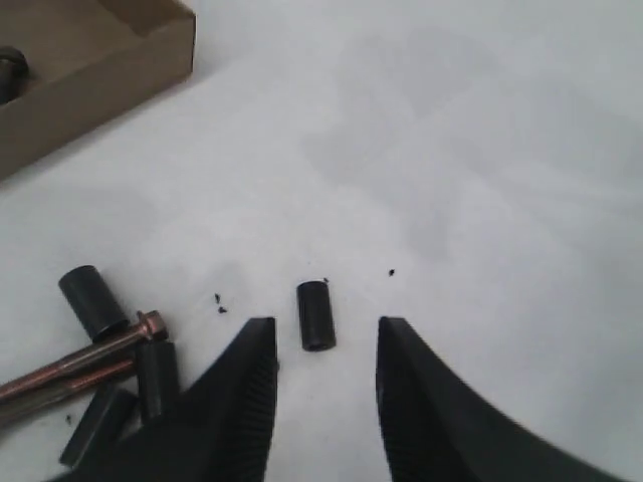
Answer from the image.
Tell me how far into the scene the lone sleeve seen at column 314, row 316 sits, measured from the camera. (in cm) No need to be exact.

~25 centimeters

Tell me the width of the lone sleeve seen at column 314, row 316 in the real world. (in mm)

~17 millimeters

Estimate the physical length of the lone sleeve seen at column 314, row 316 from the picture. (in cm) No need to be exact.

~4 centimeters

